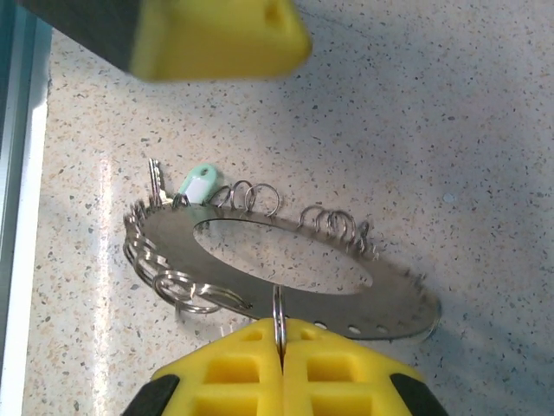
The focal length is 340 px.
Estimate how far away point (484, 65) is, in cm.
27.1
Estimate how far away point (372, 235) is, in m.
0.23
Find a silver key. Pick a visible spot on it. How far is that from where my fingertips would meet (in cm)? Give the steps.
Where the fingertips would meet: pixel (283, 337), depth ≈ 9.3 cm
Silver key: pixel (160, 198), depth ≈ 22.7 cm
Forward = object depth - fingertip depth = 22.7 - 9.3 = 13.4 cm
Right of the fingertips ≈ -8.0 cm
Down from the fingertips ≈ -4.3 cm
Total distance = sqrt(forward^2 + right^2 + down^2) = sqrt(13.4^2 + (-8.0)^2 + (-4.3)^2) = 16.2 cm
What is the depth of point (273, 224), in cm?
22.8
